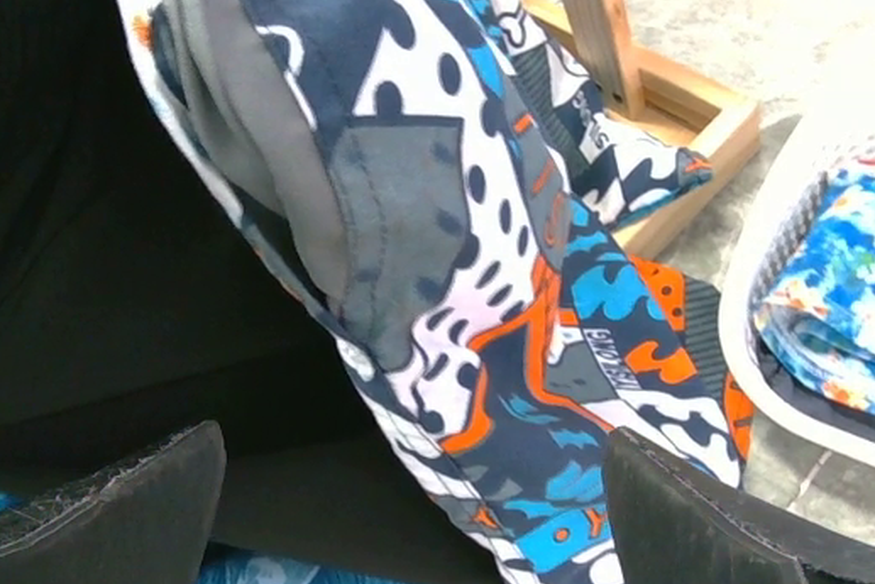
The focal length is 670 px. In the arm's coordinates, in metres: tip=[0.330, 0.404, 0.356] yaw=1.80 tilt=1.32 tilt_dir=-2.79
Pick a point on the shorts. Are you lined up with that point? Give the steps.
Shorts: at (520, 346)
Spot straight below the gripper: (561, 525)
Gap right in the image: about -0.003 m
Gap up in the image: about 0.061 m
Image right, in the arm's axes = (cos(yaw), sin(yaw)) = (cos(1.80), sin(1.80)) = (-0.227, 0.974)
Image up, in the arm's axes = (-sin(yaw), cos(yaw)) = (-0.974, -0.227)
Move = gap right * image right + gap up * image up = -0.003 * (-0.227, 0.974) + 0.061 * (-0.974, -0.227) = (-0.059, -0.017) m
New position = tip + move = (0.330, 0.404) + (-0.059, -0.017) = (0.271, 0.387) m
Length of the move = sqrt((-0.059)^2 + (-0.017)^2) = 0.061 m
Lined up (within 0.02 m)? 0.061 >= 0.02, so no
